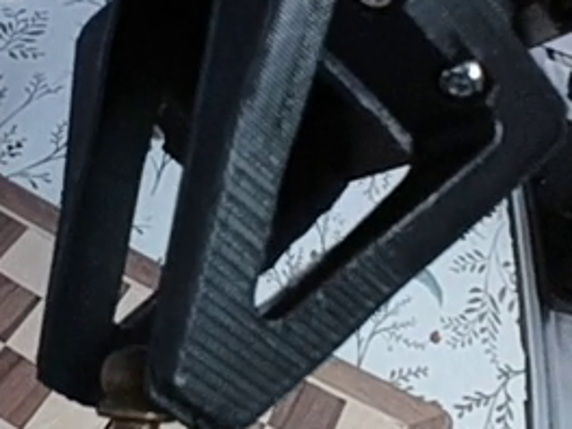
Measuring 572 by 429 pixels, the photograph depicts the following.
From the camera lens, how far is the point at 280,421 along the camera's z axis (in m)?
0.33

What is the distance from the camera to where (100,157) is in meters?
0.13

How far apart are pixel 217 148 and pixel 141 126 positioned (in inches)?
1.90

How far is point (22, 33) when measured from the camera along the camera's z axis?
47.8 centimetres

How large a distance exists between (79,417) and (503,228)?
1.029 feet

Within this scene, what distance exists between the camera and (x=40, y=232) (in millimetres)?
349

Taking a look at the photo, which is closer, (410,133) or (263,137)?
(263,137)

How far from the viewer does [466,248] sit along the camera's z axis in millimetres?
469

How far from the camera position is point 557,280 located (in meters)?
0.46

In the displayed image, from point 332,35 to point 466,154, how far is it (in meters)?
0.03

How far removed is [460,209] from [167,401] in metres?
0.05

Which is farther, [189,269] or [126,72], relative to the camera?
[126,72]

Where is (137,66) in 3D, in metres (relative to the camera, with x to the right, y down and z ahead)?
(-0.028, -0.029, 0.138)

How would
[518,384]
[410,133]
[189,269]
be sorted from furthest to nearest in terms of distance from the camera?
[518,384] > [410,133] > [189,269]

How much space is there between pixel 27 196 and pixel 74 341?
26.2 centimetres

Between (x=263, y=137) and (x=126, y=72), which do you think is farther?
(x=126, y=72)

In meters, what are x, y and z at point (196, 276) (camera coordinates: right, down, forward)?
(-0.011, 0.008, 0.091)

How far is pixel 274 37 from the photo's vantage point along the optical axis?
3.65 inches

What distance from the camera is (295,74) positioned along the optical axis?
9.5cm

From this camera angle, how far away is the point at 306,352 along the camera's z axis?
100mm

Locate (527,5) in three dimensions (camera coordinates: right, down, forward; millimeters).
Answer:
(43, -35, 122)

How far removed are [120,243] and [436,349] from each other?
1.029 feet

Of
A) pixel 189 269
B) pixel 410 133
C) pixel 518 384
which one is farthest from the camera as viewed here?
pixel 518 384
